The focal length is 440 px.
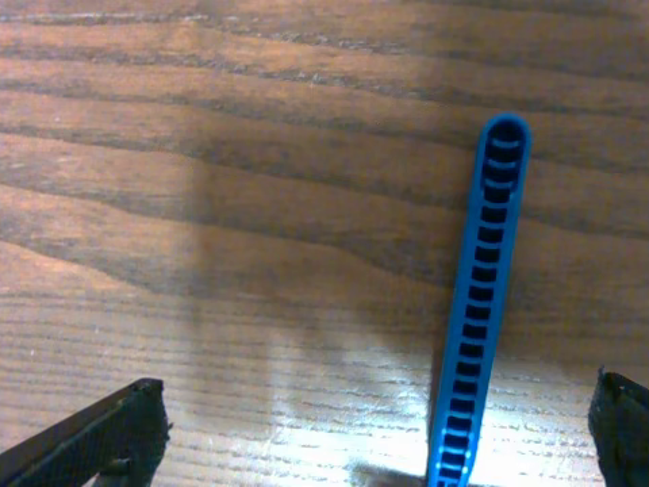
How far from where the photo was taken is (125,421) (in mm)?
85

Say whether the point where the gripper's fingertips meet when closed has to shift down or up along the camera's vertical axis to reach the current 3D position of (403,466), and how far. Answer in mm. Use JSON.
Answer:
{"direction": "down", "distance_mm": 24}

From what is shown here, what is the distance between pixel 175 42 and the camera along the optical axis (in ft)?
0.38

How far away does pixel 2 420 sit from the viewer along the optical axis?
0.446 feet

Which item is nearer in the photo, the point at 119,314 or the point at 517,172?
the point at 517,172

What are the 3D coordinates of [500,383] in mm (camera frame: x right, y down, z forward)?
(44, 35, 105)

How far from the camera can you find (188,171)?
117 mm

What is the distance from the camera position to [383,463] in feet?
0.37

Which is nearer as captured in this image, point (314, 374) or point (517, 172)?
point (517, 172)

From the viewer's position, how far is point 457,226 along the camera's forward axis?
0.341ft

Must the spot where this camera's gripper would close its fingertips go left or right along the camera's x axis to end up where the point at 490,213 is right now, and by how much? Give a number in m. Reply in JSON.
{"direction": "right", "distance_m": 0.028}

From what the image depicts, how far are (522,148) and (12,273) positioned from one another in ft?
0.45

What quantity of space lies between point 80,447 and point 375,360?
64mm

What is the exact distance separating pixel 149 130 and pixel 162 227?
25 millimetres

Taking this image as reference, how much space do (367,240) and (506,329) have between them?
41mm

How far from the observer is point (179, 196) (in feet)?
0.39

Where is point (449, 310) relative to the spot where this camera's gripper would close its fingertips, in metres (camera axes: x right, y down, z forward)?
(0.022, -0.017, 0.011)

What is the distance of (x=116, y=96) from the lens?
11.9cm

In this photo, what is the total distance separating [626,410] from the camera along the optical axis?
0.251ft

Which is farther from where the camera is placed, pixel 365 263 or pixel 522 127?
pixel 365 263

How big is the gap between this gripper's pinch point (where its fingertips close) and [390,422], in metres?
0.02

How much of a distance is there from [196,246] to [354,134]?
0.05 metres

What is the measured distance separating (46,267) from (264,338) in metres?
0.06

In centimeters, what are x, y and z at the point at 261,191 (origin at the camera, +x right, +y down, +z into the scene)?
(-1.6, -1.3, 11.3)

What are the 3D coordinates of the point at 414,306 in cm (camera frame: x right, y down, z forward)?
(2.3, 1.6, 10.8)
